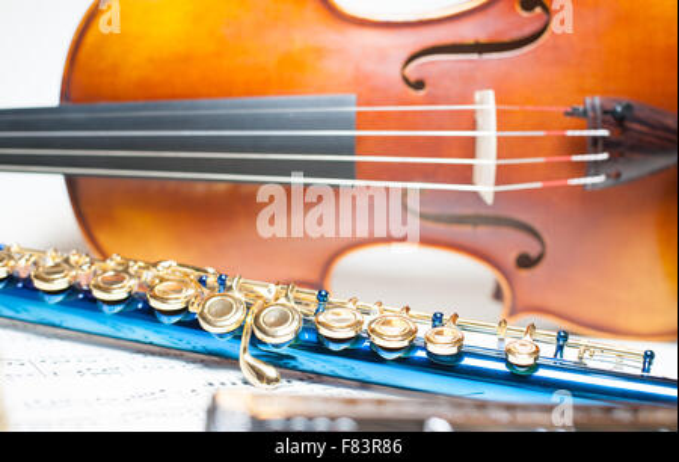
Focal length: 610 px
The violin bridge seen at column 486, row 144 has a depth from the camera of 228 mm.
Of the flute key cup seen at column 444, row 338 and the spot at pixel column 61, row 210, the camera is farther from the spot at pixel column 61, row 210.
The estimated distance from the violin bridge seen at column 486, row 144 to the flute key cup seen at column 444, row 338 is 82 mm.
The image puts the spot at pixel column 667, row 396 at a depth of 173 mm.
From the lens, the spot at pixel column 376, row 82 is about 237 mm away.
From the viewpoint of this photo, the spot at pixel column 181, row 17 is 247 mm away.
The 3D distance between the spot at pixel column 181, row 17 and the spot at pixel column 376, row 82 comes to 84 mm.
